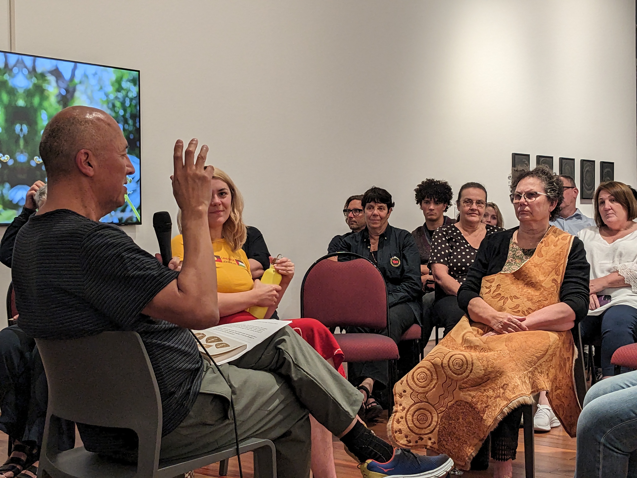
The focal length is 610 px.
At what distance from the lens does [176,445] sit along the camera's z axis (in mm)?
1504

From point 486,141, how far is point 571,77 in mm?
2121

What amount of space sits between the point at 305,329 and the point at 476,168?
5097 mm

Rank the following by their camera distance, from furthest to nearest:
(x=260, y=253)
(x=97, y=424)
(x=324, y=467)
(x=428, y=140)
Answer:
(x=428, y=140)
(x=260, y=253)
(x=324, y=467)
(x=97, y=424)

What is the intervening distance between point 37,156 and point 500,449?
3.09 metres

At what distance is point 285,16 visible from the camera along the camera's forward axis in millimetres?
5152

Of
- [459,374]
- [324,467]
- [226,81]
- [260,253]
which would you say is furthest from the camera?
[226,81]

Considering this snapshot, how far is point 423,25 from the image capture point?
639 centimetres

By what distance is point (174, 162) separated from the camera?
4.66 ft

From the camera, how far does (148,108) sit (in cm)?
429

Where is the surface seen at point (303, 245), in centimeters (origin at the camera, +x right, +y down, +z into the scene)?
(-13, 6, 534)

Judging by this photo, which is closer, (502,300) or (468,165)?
(502,300)

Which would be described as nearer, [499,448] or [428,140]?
[499,448]

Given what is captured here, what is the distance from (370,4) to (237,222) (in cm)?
375

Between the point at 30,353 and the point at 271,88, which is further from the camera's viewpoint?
the point at 271,88

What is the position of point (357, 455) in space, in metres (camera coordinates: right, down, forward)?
(0.12, 0.68, 1.93)

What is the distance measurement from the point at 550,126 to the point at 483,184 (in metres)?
1.68

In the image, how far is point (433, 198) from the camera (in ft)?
16.9

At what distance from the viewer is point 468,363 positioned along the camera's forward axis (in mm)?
2570

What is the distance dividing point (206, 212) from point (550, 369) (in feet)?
5.97

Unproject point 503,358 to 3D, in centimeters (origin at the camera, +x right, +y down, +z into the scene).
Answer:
(78, 50, 258)

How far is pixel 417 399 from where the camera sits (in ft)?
8.61

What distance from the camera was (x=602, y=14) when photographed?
28.3 feet
